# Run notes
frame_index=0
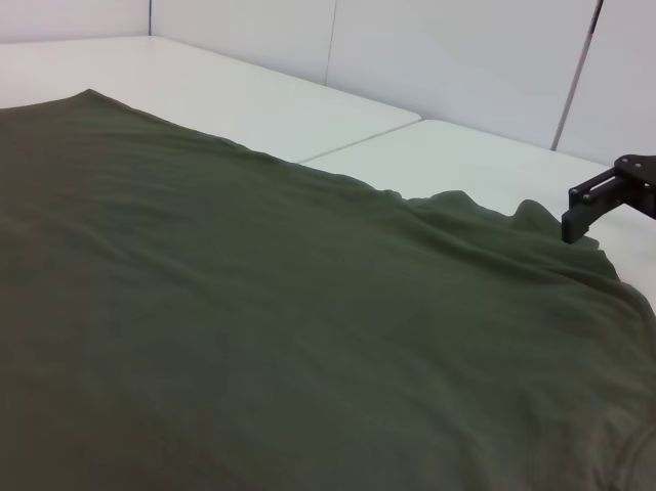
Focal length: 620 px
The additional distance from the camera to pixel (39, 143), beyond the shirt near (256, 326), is 226 mm.
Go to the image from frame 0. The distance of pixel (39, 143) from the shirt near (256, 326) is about 351 mm.
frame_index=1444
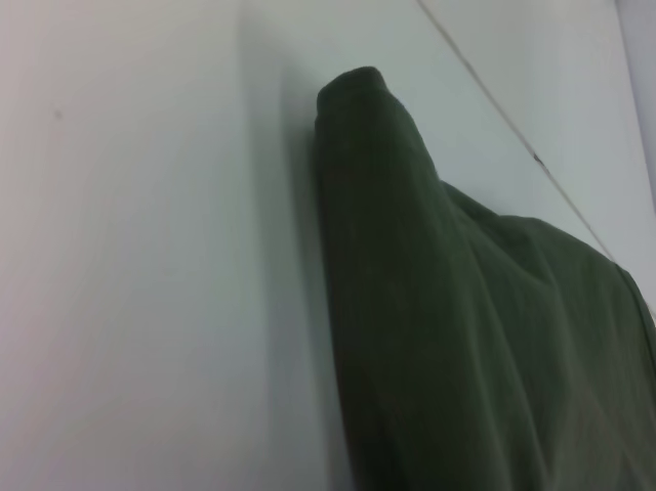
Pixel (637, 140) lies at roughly 796 mm from the camera.
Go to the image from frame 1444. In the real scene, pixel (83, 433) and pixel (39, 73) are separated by 72 mm, point to point.
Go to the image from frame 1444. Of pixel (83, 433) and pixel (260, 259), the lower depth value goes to pixel (83, 433).
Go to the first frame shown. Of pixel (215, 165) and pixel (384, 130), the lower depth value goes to pixel (215, 165).
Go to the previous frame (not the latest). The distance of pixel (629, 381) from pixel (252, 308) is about 226 mm.
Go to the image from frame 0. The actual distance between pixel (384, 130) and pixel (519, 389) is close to 507 mm.
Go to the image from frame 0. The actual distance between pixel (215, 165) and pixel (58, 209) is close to 163 mm.
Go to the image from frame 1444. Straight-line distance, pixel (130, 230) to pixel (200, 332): 29 mm.
